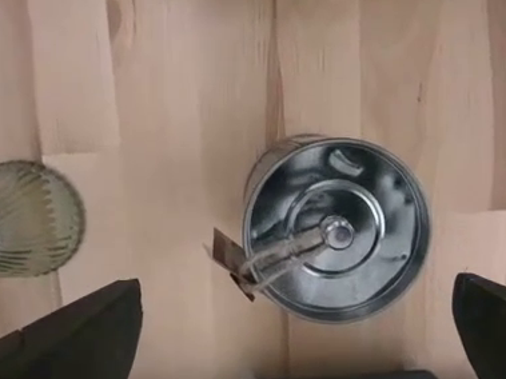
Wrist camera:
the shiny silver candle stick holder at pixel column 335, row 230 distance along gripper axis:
60 mm
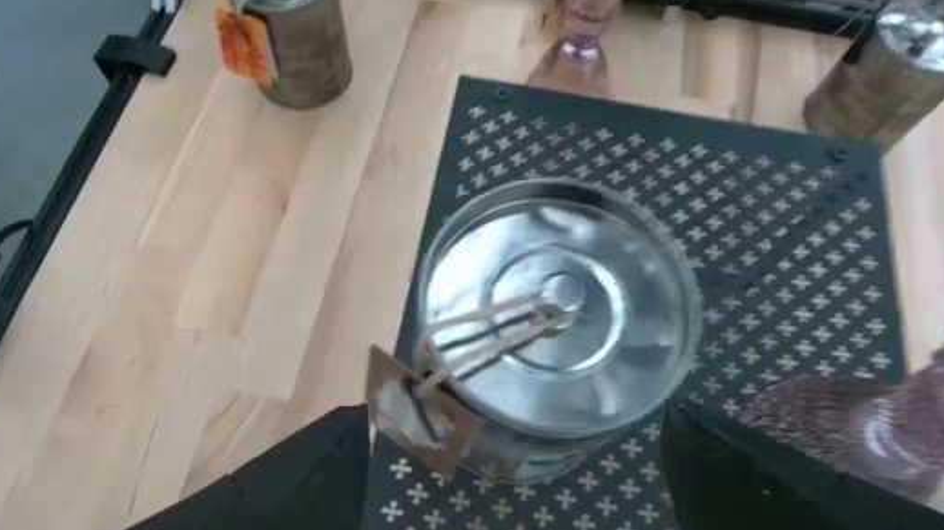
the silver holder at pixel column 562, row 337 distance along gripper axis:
49 mm
